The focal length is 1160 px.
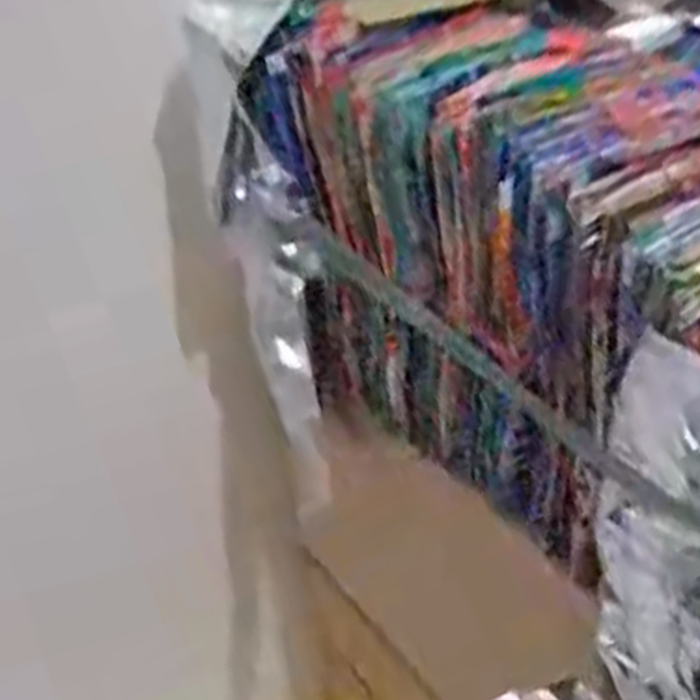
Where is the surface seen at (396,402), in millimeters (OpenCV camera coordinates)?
(44, 49, 1072)

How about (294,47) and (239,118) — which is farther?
(239,118)

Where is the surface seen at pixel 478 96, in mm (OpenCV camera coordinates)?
(88, -171, 789)

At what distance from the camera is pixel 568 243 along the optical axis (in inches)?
28.46

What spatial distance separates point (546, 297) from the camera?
2.612 feet

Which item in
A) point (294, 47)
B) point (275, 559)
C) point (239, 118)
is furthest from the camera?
point (275, 559)

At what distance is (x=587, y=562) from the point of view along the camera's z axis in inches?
34.30

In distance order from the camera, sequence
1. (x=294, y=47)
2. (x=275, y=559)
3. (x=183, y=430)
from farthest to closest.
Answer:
(x=275, y=559) > (x=183, y=430) > (x=294, y=47)

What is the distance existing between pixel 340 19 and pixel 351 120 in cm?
9.4

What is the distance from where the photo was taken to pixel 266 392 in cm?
114.1

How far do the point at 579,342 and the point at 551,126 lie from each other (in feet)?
0.475

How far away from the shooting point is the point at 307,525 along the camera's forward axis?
122.5 cm

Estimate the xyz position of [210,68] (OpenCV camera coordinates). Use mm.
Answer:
(-122, -248, 1056)

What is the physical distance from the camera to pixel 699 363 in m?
0.629

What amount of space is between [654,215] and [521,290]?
0.508 ft

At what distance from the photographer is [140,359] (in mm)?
1039

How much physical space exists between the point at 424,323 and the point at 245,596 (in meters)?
0.487

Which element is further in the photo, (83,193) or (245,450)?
(245,450)

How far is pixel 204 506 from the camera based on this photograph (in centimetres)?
123.6

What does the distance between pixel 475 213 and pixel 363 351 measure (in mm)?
260

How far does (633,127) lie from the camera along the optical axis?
74.4cm

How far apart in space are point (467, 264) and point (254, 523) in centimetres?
48.7

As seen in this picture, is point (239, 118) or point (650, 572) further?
point (239, 118)
